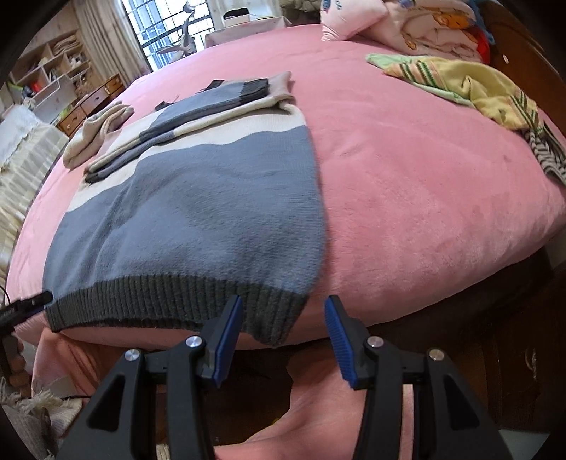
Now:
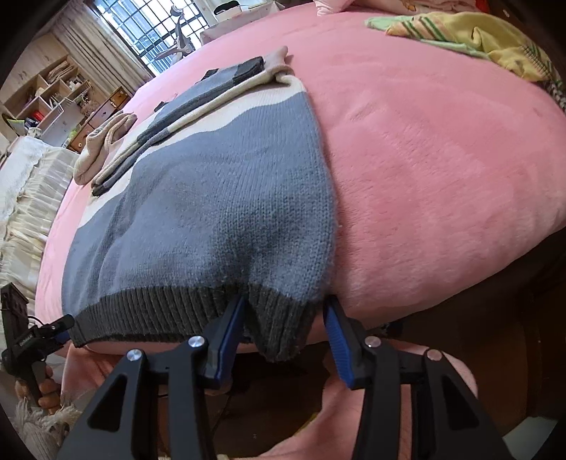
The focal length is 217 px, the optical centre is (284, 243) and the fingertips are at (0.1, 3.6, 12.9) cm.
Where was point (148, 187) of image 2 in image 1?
[156, 185]
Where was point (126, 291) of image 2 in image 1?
[129, 277]
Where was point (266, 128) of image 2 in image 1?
[272, 154]
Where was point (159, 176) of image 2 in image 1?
[169, 177]
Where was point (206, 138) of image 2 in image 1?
[216, 151]
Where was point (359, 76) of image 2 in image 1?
[353, 116]
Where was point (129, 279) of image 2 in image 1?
[135, 267]
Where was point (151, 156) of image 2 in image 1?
[159, 156]
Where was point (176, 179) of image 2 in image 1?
[190, 184]
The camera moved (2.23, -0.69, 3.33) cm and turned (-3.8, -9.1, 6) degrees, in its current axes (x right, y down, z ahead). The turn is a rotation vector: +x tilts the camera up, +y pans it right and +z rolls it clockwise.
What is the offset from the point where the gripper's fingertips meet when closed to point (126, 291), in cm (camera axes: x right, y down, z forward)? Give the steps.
Match in image 1: (129, 277)
Lens distortion: too large to triangulate
Depth ≈ 13.5 cm
Right of the camera ≈ -12.6 cm
Down from the camera ≈ 3.7 cm
From the fingertips = (right, down, depth) - fingertips = (-12.6, 3.7, 13.5) - (0.1, 3.6, 12.9) = (-12.7, 0.1, 0.6) cm
Would the fingertips close on that exact spot? no
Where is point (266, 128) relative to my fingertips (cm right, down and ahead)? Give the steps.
Match in image 1: (272, 154)
Lens distortion: large, but it has little effect on this depth
With the camera's turn undone = (272, 154) rotated by (3.8, 9.1, -6) degrees = (296, 137)
Disparity in x = 296 - 266 = 30 px
Pixels from centre = 296 - 284 = 12 px
Depth = (focal length × move right - pixels from centre × move ahead) / disparity = (217 × 2.23 - 12 × 3.33) / 30 = (483.91 - 39.96) / 30 = 443.95 / 30 = 14.8 cm
Right of the camera ≈ -1.4 cm
Down from the camera ≈ -8.8 cm
From the fingertips = (right, down, depth) - fingertips = (-1.4, -8.8, 14.8) - (0.1, 3.6, 12.9) = (-1.5, -12.4, 1.9) cm
Would the fingertips close on that exact spot? no
